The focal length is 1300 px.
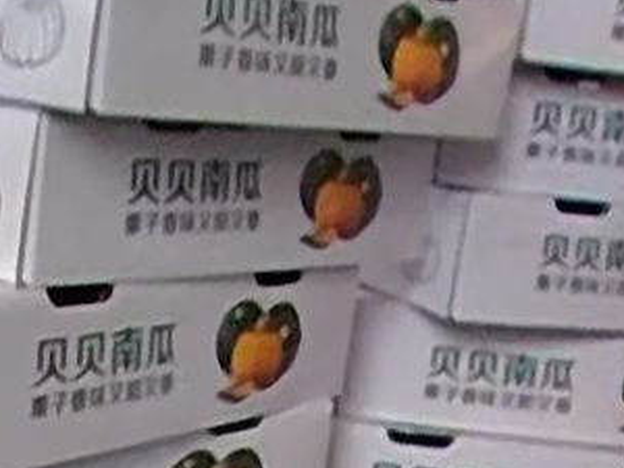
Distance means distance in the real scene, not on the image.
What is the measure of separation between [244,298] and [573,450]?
12.29 inches

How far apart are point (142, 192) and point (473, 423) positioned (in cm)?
35.8

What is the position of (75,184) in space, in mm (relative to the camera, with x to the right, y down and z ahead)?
(-112, -24, 614)

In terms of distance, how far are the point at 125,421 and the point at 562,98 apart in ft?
1.273

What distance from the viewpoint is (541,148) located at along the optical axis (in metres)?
0.883

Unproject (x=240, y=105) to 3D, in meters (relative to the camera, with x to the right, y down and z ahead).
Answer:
(-0.035, -0.063, 0.638)

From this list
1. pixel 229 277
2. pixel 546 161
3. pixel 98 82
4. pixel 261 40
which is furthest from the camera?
pixel 546 161

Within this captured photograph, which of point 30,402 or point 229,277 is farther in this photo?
point 229,277

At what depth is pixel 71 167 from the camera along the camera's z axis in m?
0.610

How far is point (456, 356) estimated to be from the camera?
921 mm

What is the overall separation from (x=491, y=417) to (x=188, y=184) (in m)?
0.342

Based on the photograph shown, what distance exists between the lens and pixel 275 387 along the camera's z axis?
77.4 centimetres

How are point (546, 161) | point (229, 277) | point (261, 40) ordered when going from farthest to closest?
point (546, 161), point (229, 277), point (261, 40)

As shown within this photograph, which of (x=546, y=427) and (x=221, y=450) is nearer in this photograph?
(x=221, y=450)

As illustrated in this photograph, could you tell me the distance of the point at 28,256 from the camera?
1.978 ft

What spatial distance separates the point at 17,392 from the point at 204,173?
0.524ft

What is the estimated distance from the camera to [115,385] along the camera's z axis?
0.653m

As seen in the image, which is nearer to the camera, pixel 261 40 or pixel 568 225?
pixel 261 40

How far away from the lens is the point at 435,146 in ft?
2.803

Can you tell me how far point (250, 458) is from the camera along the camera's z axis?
0.765 metres

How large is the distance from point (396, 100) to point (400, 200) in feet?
0.396

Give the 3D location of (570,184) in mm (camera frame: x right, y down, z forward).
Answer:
(172, -33, 894)

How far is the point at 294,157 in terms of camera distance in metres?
0.745
